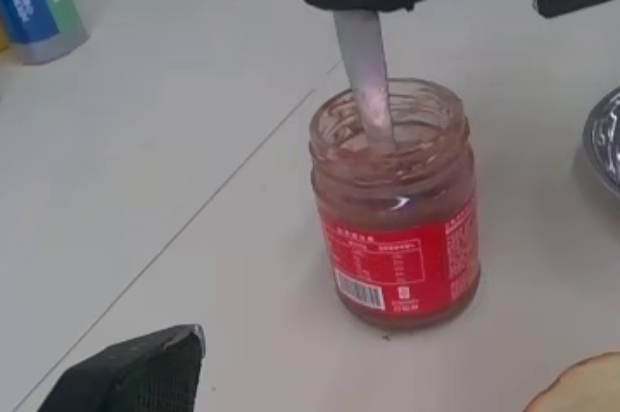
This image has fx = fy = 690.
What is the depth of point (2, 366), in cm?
27.9
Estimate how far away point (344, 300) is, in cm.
25.9
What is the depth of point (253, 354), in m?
0.26
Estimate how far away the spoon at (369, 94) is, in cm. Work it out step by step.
Real size ~ 4.0 cm
Edge pixels: (355, 11), (377, 140)
Apparent size = sqrt((377 - 355)**2 + (140 - 11)**2) = 131 px
Distance from the camera = focal length * real size / apparent size = 690 * 4.0 / 131 = 21.1 cm
